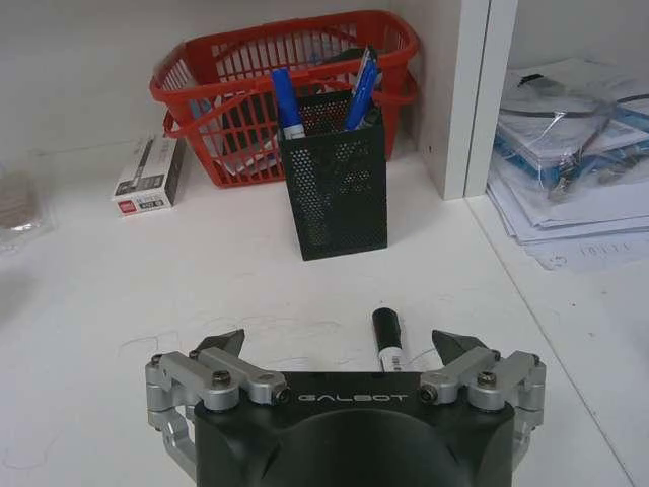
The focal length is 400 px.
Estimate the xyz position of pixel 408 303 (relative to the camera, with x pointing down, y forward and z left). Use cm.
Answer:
(4.1, 28.5, -6.4)

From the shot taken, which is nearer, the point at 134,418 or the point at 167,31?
the point at 134,418

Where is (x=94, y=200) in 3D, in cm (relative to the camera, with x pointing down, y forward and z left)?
(-5.3, 45.0, 25.6)

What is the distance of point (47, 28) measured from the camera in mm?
456

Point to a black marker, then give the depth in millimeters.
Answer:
(388, 342), 248 millimeters

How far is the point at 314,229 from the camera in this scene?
31.0cm

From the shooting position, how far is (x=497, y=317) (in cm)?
26.7

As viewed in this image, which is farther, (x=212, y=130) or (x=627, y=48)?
(x=627, y=48)

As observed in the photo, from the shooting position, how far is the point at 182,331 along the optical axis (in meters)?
0.294

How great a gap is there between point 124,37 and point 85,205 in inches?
8.13

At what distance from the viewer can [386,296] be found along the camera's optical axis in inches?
11.50

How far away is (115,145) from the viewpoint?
54.9 centimetres

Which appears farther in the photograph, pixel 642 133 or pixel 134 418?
pixel 642 133

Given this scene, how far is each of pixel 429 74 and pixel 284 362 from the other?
0.899 feet

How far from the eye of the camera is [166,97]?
1.128 ft

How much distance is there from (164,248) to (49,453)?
0.181 m

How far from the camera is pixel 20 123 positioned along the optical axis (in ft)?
1.727

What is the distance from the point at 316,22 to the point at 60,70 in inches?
12.66

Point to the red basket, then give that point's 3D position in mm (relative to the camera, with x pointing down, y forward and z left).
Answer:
(219,91), at (-132, 336, 85)
